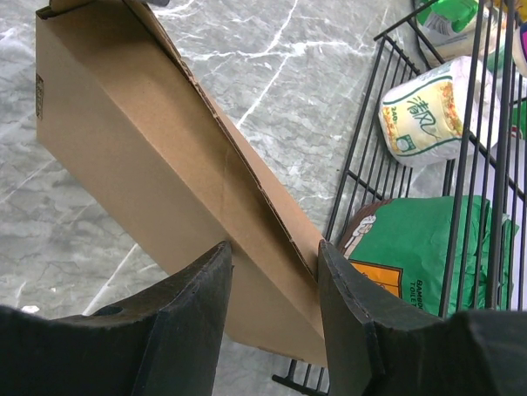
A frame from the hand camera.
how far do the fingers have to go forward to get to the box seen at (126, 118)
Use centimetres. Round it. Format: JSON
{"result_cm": 2}
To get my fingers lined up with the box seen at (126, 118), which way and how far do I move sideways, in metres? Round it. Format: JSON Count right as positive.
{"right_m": -0.05}
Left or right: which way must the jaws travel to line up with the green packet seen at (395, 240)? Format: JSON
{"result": "right"}
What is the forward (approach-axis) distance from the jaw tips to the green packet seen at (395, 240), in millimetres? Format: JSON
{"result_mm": 75}
